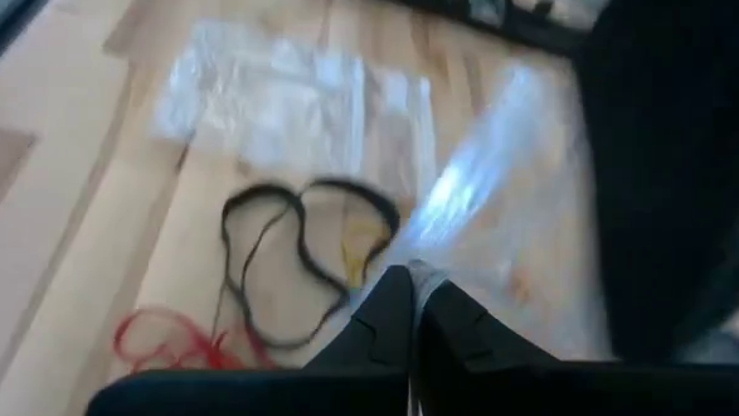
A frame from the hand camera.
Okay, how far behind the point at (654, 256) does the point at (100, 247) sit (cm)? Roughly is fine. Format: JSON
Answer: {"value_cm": 16}
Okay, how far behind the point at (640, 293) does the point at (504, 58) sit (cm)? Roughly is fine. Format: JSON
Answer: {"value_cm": 42}
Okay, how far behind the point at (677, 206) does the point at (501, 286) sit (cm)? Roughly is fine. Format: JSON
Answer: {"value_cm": 24}
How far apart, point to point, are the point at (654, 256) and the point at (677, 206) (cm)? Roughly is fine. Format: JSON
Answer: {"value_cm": 1}
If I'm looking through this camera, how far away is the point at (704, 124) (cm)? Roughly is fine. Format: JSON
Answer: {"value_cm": 7}
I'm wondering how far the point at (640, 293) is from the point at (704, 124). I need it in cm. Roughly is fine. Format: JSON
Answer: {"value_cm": 4}
